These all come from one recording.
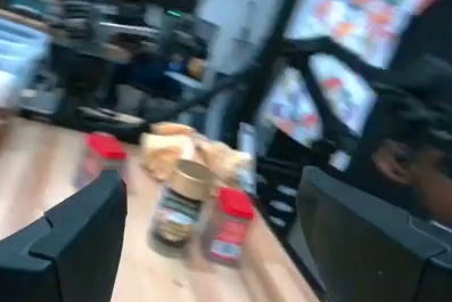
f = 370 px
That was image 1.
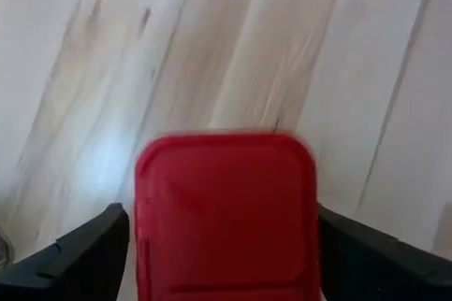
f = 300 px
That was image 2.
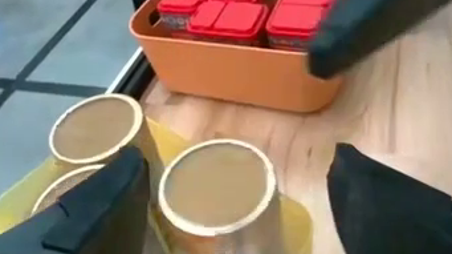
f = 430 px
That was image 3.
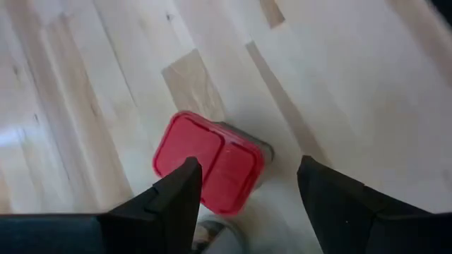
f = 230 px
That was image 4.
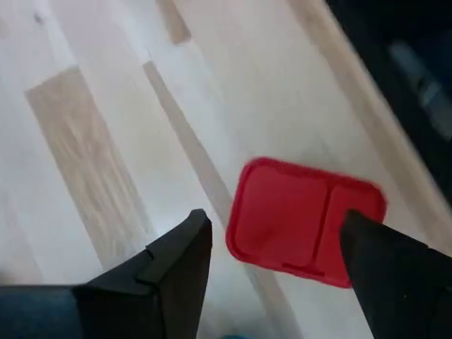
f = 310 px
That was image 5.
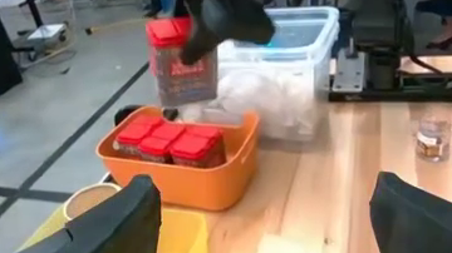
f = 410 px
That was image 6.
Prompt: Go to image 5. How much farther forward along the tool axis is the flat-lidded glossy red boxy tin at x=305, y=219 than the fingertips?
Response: Roughly 0.9 inches.

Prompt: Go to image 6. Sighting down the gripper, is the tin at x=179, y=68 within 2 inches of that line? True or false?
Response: false

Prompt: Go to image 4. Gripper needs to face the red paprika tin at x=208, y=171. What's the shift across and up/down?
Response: Slide 0.9 inches left and 0.9 inches down.

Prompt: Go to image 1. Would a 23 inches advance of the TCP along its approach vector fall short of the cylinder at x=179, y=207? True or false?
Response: false

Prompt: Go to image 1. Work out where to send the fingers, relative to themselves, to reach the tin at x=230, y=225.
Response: It's 2.3 inches right, 8.9 inches down and 11.8 inches forward.

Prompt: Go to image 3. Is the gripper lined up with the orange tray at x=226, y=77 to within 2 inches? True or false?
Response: false

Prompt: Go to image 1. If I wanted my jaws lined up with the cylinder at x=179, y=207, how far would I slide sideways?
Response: My estimate is 0.3 inches left.

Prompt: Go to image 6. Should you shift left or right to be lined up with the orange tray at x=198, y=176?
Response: Left for the orange tray at x=198, y=176.

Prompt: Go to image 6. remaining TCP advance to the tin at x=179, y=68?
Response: About 12.3 inches along the axis.

